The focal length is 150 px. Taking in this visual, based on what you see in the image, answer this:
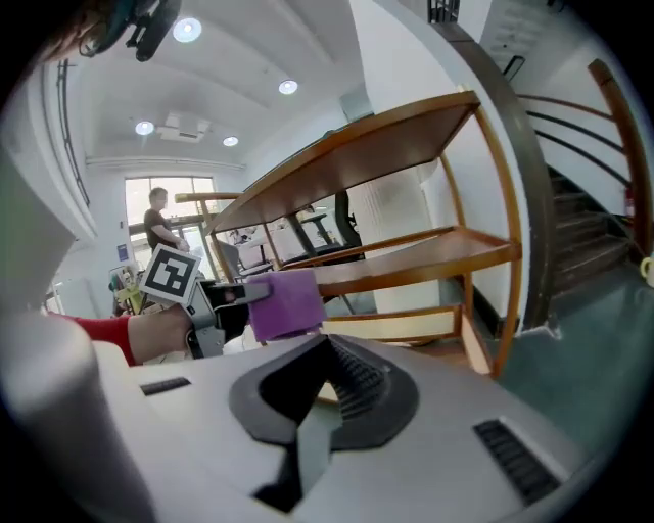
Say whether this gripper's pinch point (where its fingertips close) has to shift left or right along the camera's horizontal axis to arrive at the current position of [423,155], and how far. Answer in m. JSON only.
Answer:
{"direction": "right", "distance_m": 0.233}

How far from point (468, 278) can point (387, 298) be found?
29.3 centimetres

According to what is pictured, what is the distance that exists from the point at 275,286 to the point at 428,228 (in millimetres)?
533

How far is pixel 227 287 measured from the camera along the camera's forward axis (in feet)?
0.65

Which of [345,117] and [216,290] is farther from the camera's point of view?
[345,117]

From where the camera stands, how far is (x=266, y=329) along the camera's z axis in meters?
0.23

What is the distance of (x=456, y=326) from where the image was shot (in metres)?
0.44

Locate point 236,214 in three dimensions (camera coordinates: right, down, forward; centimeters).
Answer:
(-21.6, -11.0, 32.0)

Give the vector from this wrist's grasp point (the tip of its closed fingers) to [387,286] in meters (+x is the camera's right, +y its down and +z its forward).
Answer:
(0.093, -0.016, 0.113)

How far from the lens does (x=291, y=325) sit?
0.824ft

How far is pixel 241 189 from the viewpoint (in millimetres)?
5784

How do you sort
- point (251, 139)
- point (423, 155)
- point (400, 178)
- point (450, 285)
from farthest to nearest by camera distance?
1. point (251, 139)
2. point (450, 285)
3. point (400, 178)
4. point (423, 155)

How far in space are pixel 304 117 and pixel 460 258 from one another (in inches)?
247.76

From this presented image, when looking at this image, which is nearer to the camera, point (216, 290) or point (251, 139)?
point (216, 290)

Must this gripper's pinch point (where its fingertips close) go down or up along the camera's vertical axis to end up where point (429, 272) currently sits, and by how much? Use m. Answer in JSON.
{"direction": "up", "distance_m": 0.038}

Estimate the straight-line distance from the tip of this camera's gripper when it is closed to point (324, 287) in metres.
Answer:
0.16

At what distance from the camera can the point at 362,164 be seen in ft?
0.94

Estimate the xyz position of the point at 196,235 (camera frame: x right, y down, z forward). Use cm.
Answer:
(-459.8, -89.9, 434.7)

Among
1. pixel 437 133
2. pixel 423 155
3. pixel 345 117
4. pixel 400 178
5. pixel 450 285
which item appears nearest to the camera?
pixel 437 133

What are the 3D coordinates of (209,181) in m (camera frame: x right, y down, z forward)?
(-4.703, -3.150, 4.782)

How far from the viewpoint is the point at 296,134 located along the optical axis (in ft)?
14.24

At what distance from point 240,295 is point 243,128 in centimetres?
738.2

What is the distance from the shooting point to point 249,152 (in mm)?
5277

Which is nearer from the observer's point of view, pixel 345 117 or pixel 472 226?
pixel 472 226

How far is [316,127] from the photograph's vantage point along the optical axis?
403.6 centimetres

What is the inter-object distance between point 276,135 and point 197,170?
3.21m

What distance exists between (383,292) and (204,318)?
1.841ft
